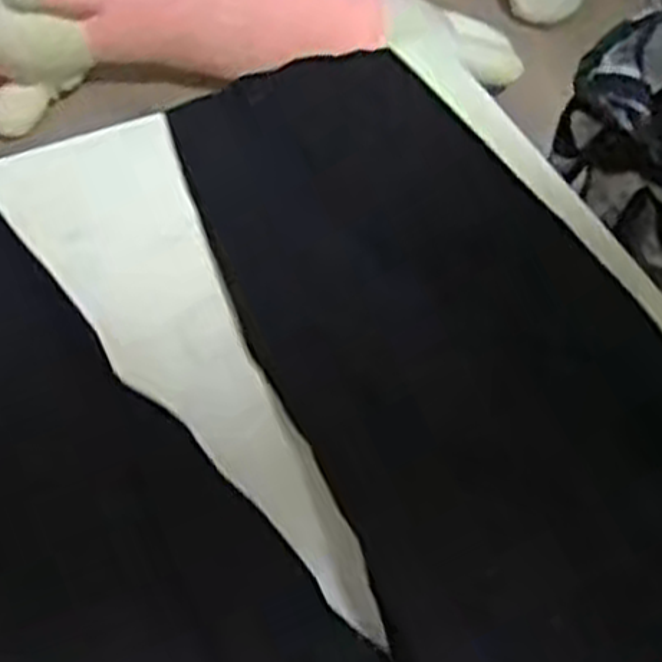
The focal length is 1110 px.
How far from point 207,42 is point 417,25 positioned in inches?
11.04

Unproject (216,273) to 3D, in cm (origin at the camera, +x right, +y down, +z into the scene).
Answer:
(-7.2, -3.5, 67.6)

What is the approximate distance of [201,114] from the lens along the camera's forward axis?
766mm

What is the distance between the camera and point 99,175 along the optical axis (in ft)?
2.34

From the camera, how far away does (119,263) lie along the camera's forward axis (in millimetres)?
677

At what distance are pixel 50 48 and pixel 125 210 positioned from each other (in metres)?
0.75

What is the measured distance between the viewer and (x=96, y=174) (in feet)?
2.34

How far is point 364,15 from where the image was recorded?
1486 mm

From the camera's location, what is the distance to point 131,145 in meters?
0.73

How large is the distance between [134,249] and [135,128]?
10.5 centimetres

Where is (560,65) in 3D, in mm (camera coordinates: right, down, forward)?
(308, -363, 1562)

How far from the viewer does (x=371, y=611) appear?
21.26 inches

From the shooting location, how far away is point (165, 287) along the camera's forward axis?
2.196 ft

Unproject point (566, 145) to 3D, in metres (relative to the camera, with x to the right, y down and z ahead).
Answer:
(0.192, -0.154, 0.950)

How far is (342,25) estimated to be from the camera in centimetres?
147.2

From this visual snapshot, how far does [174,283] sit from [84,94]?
88.5cm
